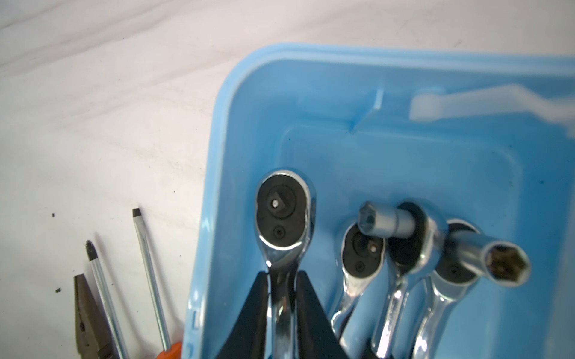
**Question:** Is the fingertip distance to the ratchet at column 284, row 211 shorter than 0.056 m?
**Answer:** yes

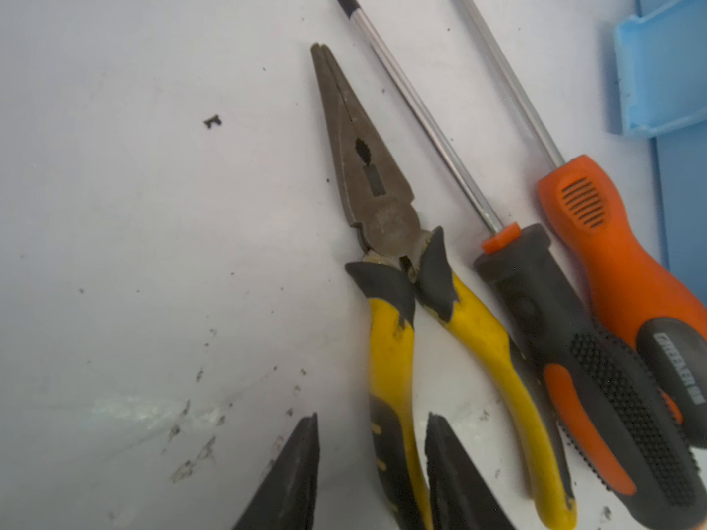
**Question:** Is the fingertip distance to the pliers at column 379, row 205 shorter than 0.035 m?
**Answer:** no

